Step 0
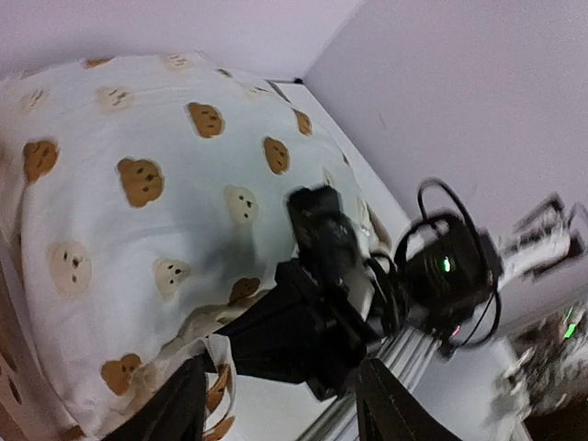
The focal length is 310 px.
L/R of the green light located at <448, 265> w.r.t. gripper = right
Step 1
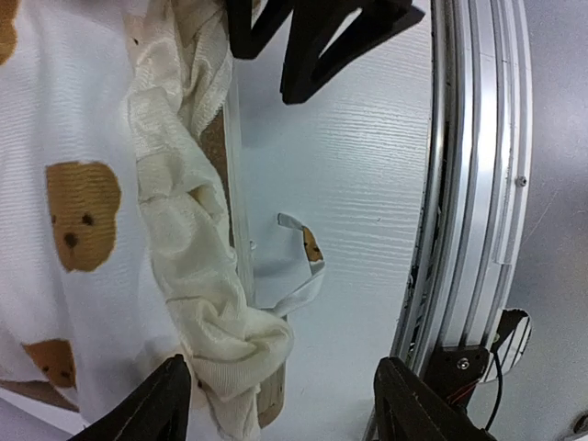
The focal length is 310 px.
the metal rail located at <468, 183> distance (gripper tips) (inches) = 10
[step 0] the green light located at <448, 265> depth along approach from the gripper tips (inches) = 4
